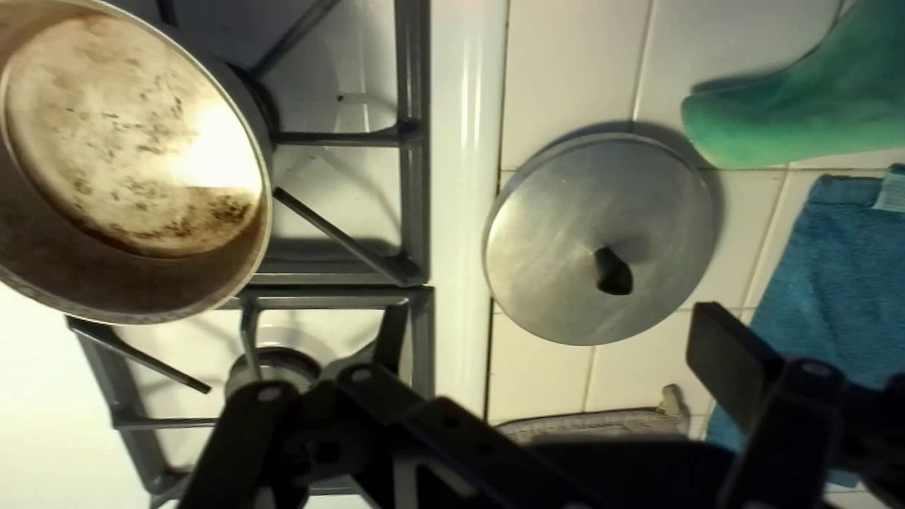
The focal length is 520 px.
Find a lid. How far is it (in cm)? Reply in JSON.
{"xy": [594, 218], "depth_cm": 32.9}
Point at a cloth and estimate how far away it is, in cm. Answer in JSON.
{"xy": [813, 114], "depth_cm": 26.8}
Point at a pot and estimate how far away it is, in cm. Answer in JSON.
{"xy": [126, 134], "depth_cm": 28.7}
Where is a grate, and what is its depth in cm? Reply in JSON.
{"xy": [416, 206], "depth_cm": 35.1}
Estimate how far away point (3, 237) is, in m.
0.276
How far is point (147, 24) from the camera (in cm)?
21.9
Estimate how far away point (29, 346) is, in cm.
40.5
